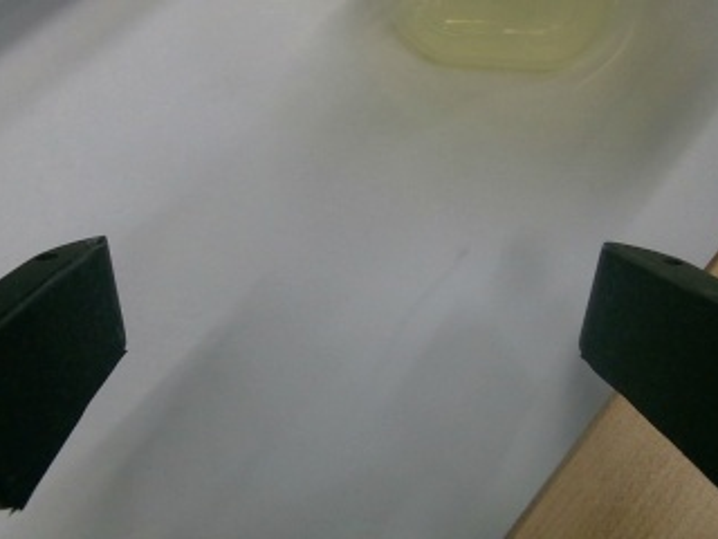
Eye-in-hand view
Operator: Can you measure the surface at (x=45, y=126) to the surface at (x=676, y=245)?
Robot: 18.4 centimetres
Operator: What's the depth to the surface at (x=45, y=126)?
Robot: 14.7 centimetres
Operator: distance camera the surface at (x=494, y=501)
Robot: 10.5 centimetres
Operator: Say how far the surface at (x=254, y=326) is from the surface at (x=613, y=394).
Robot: 8.4 centimetres
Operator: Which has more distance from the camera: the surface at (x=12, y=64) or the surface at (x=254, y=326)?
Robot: The surface at (x=12, y=64)
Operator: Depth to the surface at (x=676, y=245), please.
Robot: 12.7 centimetres
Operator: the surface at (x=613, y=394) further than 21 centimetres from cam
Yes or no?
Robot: No
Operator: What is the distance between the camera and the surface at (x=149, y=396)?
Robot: 11.4 centimetres
